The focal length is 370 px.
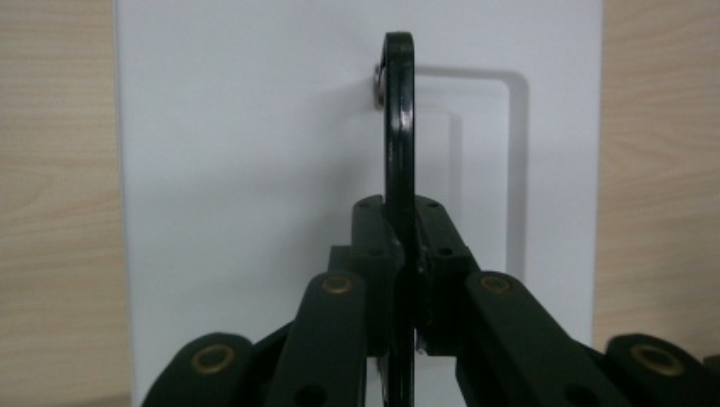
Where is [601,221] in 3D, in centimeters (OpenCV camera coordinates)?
(21.2, 1.5, 32.1)

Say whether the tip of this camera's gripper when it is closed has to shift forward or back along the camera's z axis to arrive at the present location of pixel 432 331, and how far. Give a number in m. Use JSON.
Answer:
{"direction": "back", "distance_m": 0.033}

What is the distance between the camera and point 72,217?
0.249 m

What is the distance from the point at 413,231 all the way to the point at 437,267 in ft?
0.056

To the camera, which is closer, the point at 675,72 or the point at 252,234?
the point at 252,234

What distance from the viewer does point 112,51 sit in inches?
9.53

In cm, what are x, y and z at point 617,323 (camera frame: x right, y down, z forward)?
(23.6, 11.0, 33.6)

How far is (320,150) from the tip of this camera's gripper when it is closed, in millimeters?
73

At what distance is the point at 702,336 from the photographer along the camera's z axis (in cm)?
35.6

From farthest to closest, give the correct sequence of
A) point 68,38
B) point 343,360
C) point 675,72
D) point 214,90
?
point 675,72 → point 68,38 → point 214,90 → point 343,360

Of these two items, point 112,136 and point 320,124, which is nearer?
point 320,124

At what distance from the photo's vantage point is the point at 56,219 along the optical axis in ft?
0.811

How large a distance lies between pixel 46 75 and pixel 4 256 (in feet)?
0.405

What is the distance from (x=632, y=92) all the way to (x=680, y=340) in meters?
0.241

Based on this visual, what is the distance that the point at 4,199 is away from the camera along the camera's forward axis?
0.787 ft

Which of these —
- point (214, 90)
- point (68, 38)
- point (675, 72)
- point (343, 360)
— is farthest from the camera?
point (675, 72)

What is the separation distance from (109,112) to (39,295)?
0.135m

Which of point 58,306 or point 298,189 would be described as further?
point 58,306

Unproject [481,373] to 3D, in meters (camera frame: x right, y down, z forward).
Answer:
(0.022, 0.031, 0.068)

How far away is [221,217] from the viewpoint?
6.67 inches

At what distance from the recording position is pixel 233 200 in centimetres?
16.9

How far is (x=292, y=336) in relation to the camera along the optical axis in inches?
2.31

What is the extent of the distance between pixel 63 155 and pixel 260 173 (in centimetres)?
17.0

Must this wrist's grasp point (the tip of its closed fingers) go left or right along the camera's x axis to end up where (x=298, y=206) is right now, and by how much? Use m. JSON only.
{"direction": "left", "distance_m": 0.039}

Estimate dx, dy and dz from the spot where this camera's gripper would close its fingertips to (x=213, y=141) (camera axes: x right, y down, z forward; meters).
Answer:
(-0.076, -0.036, 0.052)

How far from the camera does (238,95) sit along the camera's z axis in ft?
0.544
